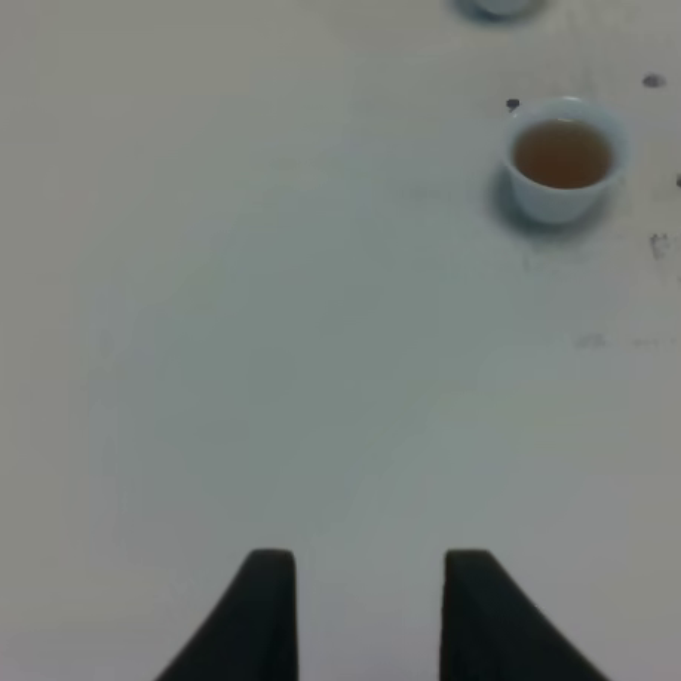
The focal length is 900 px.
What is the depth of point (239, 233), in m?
0.430
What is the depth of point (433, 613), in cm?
33.2
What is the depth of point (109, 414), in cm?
38.2
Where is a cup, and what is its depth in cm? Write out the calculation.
Position in the image: (557, 206)
Opposite edges: (555, 97), (580, 215)
Size in pixels = sqrt((580 - 555)**2 + (215 - 97)**2) = 121 px
Physical size ~ 5.5 cm
Depth = focal length * physical size / size in pixels = 900 * 5.5 / 121 = 40.9 cm
